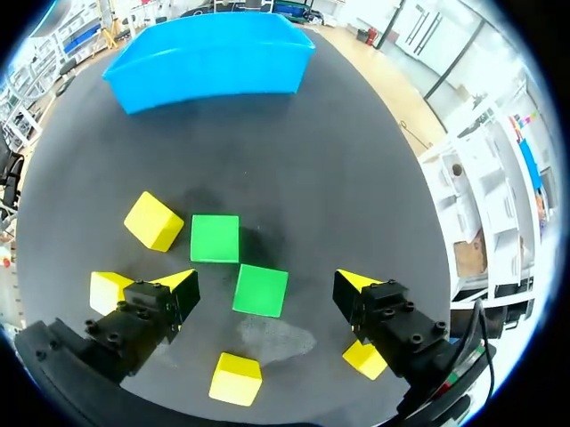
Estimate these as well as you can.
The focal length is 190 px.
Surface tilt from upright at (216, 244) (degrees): 89
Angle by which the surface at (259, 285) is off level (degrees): 1
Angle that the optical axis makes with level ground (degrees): 70
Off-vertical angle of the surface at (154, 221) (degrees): 86
